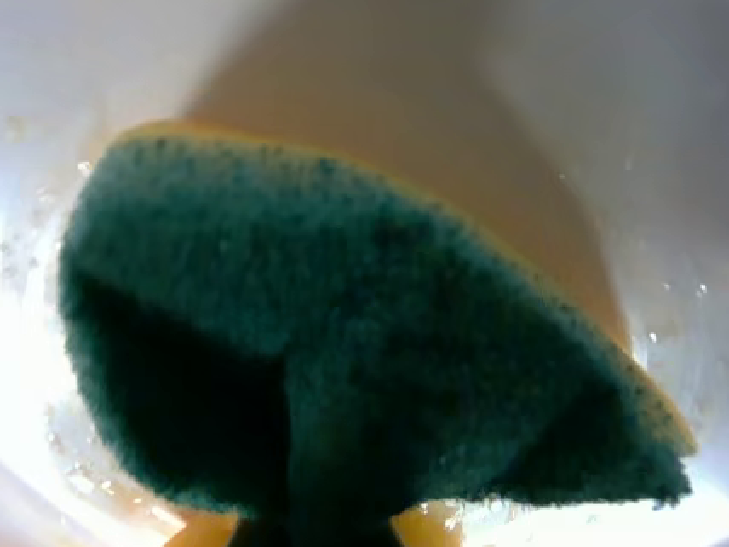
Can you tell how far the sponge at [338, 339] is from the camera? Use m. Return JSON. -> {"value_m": 0.071}
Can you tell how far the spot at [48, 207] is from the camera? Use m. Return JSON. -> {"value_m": 0.076}
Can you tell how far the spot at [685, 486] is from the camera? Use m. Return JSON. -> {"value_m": 0.092}
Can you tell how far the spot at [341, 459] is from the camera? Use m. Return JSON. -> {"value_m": 0.073}
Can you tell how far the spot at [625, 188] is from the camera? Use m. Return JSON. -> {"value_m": 0.069}
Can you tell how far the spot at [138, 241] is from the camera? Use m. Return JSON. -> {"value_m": 0.070}
